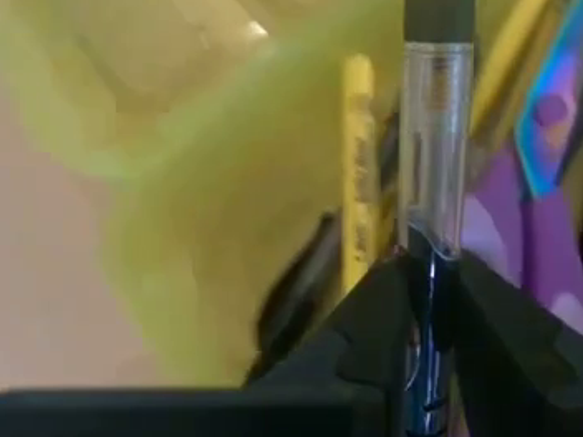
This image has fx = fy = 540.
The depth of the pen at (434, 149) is 8.7 cm.
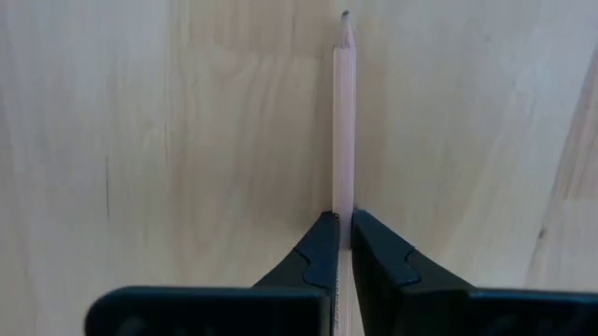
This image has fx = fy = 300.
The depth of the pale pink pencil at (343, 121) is 8.9 cm.
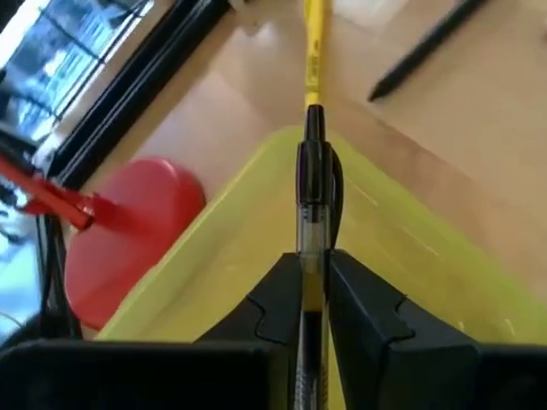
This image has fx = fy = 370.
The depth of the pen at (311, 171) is 10.6 cm.
